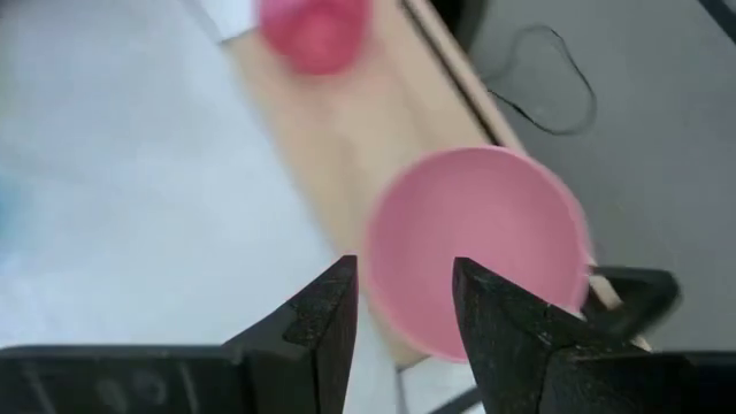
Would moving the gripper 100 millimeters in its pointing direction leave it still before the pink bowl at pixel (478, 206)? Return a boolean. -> True
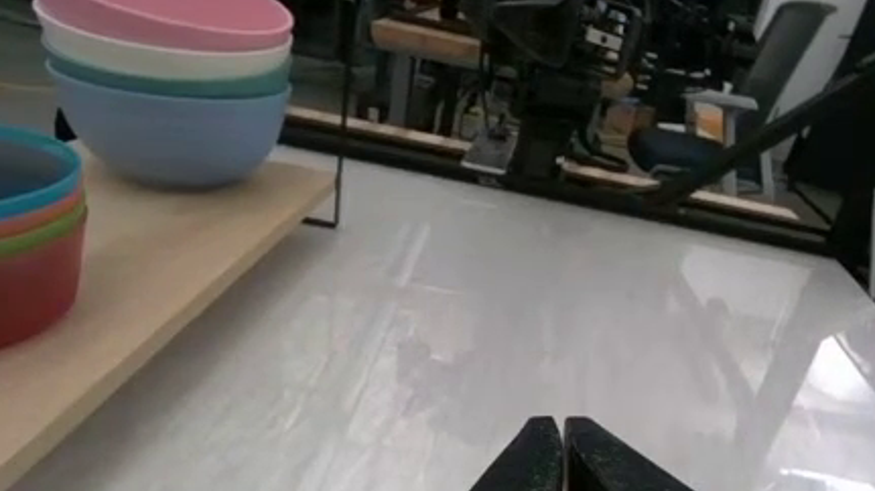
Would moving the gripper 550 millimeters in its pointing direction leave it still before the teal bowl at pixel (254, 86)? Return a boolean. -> False
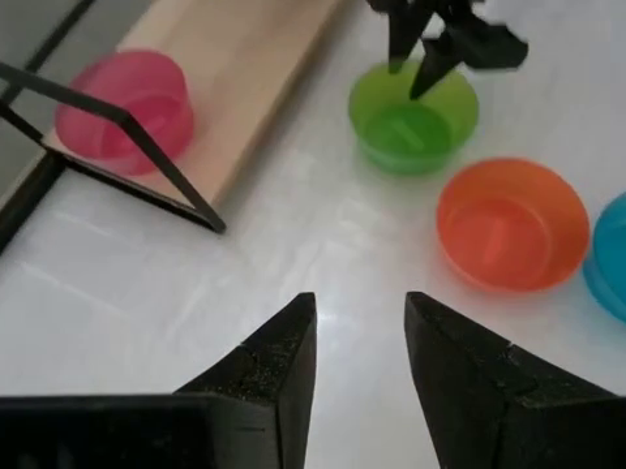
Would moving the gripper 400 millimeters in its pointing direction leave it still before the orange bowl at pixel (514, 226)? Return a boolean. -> False
